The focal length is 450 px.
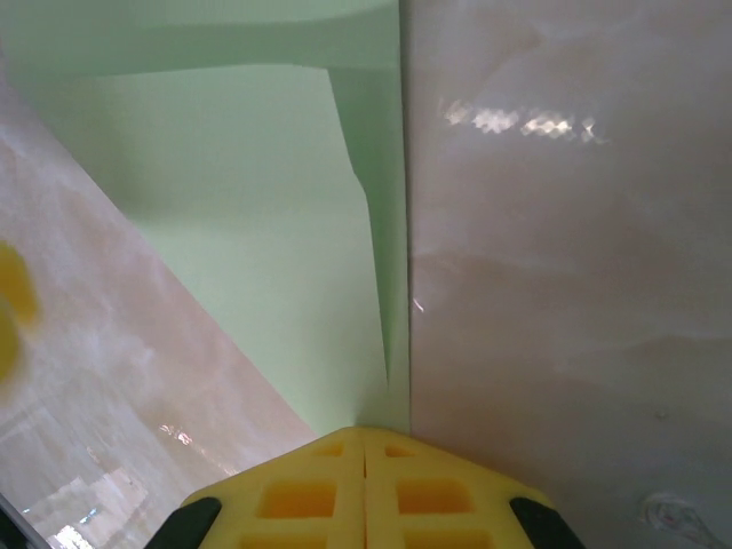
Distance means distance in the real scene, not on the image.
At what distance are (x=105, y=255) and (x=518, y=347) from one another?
115 mm

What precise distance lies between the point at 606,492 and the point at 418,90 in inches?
2.60

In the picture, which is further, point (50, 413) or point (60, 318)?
point (50, 413)

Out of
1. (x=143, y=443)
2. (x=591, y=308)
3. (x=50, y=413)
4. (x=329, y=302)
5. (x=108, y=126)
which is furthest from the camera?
(x=50, y=413)

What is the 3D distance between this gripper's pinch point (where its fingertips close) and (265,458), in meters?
0.034

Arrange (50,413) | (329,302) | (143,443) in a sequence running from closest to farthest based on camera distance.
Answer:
(329,302) < (143,443) < (50,413)

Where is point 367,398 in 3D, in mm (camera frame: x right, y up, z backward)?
(0, -23, -87)

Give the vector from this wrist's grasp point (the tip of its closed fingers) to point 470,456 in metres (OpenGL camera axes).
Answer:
(0.018, 0.004, 0.014)

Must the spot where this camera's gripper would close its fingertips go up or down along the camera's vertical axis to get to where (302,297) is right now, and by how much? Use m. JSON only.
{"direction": "up", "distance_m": 0.032}

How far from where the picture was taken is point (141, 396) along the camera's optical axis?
14.0 cm

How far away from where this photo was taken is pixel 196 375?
4.70 inches

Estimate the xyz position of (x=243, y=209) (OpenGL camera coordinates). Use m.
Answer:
(-0.024, 0.014, -0.088)

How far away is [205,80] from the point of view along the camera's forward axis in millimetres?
82

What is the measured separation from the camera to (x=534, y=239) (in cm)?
6.2

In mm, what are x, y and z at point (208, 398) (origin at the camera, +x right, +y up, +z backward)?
(-42, -32, -119)

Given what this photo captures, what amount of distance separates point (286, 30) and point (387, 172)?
2.7cm

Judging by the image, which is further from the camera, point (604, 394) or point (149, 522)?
point (149, 522)

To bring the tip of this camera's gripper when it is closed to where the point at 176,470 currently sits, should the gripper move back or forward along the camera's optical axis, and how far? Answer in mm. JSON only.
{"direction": "forward", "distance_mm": 49}

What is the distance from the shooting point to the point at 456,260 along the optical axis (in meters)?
0.069

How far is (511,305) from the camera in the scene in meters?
0.067

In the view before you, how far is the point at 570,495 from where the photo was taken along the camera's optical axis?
0.232ft

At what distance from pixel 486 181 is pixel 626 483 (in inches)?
1.92

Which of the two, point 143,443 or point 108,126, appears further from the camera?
point 143,443

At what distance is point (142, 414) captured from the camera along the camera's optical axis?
14.4 cm

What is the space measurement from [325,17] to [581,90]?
0.037m

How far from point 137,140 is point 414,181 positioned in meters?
0.068

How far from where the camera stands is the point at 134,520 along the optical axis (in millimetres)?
177
